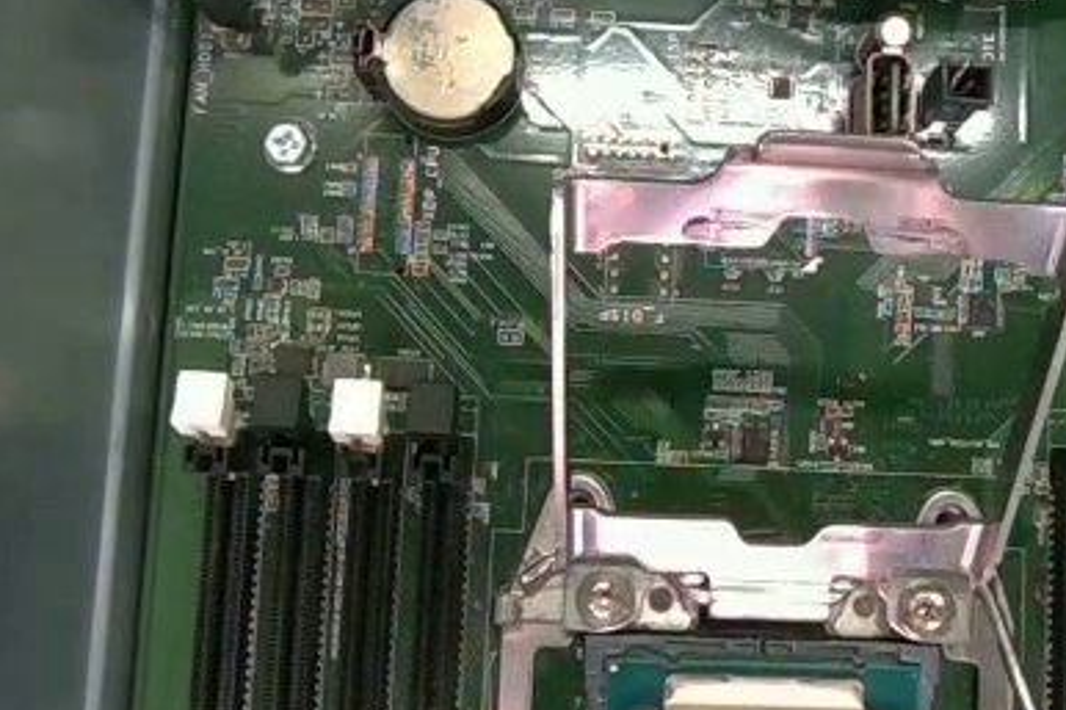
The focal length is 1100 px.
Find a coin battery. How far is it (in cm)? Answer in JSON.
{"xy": [446, 53], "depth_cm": 16.2}
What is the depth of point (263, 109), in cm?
16.6
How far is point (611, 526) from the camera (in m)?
0.158
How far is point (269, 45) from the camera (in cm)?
16.7
